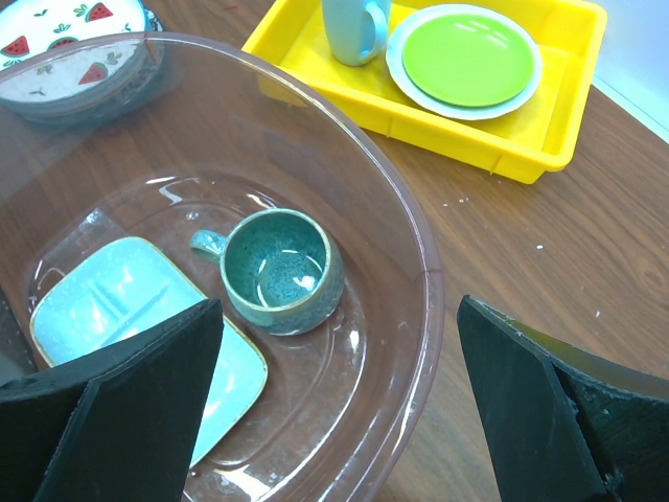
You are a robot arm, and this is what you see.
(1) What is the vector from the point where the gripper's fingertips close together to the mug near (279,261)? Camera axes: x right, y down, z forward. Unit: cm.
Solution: (-6.0, -1.3, 25.5)
